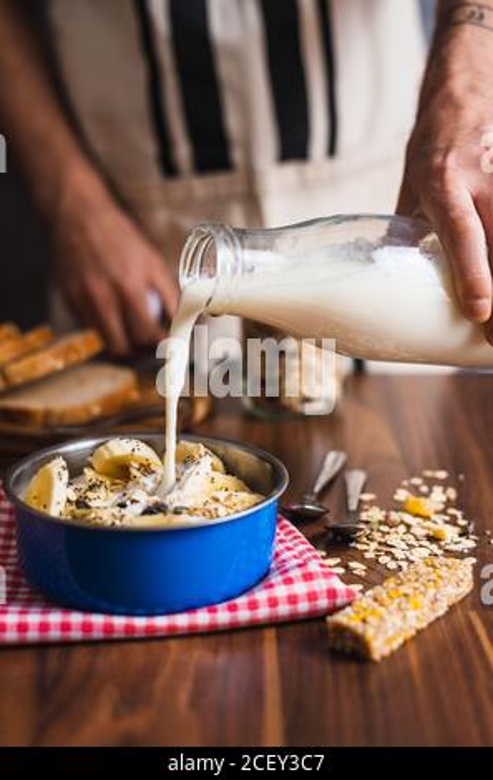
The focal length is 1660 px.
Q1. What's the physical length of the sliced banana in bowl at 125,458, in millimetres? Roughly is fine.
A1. 38 millimetres.

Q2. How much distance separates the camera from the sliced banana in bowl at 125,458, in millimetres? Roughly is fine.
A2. 952 millimetres.

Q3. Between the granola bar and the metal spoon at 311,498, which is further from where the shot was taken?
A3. The metal spoon.

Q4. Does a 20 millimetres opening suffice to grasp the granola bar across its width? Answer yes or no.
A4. No.

